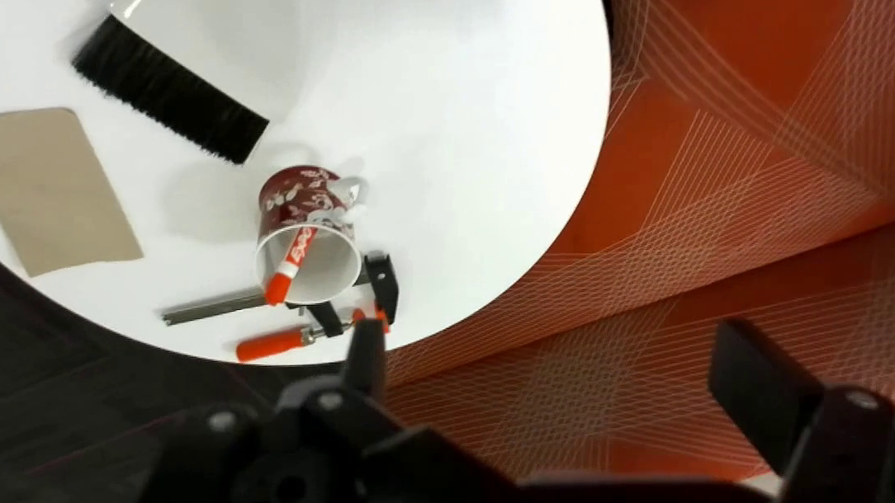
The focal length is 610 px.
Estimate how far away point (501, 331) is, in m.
1.22
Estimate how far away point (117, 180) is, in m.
0.54
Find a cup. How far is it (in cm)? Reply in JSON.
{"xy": [312, 199], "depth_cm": 52.2}
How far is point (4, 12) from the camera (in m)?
0.43
